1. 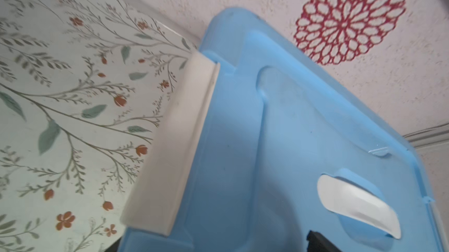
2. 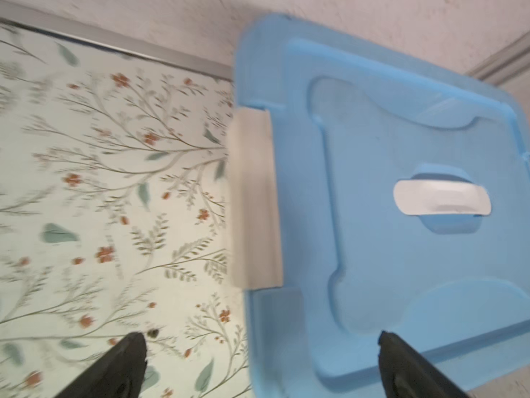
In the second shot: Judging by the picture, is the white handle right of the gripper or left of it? Right.
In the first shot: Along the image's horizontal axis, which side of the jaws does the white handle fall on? Right.
